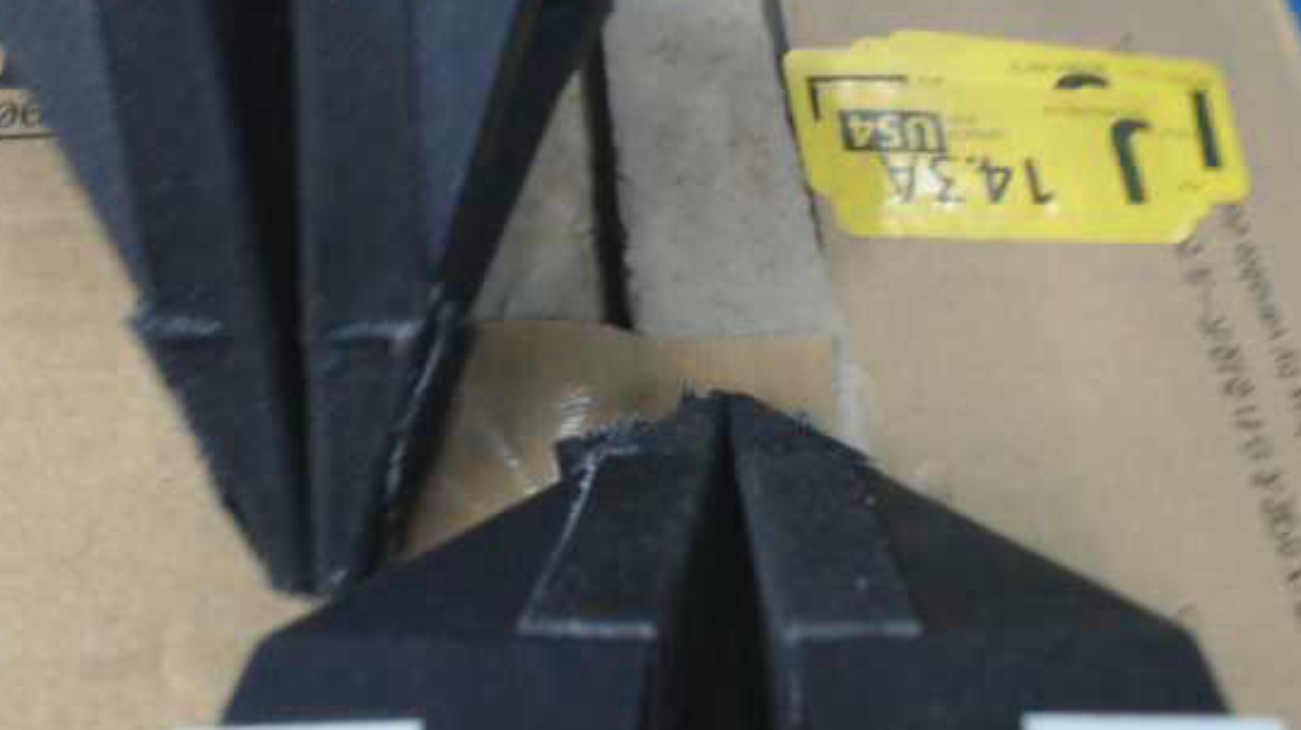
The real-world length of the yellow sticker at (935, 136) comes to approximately 6 cm.
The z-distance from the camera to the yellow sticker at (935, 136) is 20 cm.
